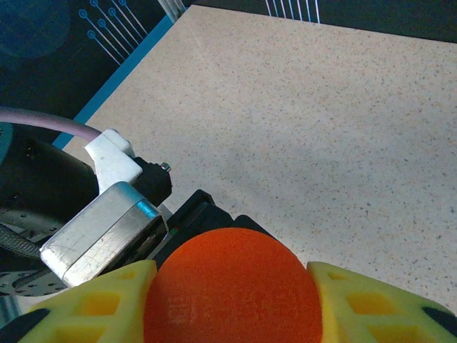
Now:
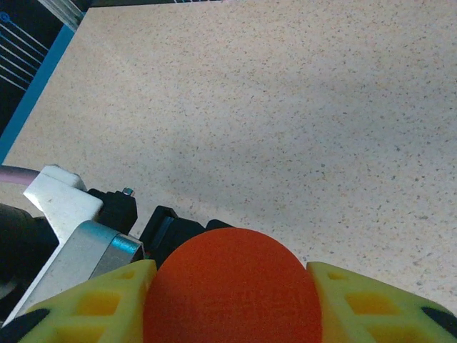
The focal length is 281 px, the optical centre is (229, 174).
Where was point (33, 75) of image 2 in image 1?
[130, 53]
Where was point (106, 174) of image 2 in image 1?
[167, 155]
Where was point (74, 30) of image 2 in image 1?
[174, 21]
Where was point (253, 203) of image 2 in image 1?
[291, 219]
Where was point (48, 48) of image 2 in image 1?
[148, 33]
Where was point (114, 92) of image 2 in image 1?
[193, 85]
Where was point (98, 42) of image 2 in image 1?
[191, 37]
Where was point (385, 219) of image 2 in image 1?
[418, 275]
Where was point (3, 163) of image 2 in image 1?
[86, 123]
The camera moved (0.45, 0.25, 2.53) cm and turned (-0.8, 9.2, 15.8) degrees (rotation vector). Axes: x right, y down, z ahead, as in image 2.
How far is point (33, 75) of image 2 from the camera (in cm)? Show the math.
Match in image 1: (130, 53)
Lens distortion: small
Without the rotation = (130, 53) rotated by (0.8, -9.2, -15.8) degrees = (42, 79)
Shift in x = 42 - 33 = 9 px, too small to triangulate
Depth by eye ≈ 64.8 cm
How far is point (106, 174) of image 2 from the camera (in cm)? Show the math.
Match in image 1: (167, 155)
Lens distortion: small
Without the rotation = (167, 155) rotated by (0.8, -9.2, -15.8) degrees = (114, 175)
Shift in x = 114 - 106 = 8 px, too small to triangulate
Depth by eye ≈ 44.3 cm
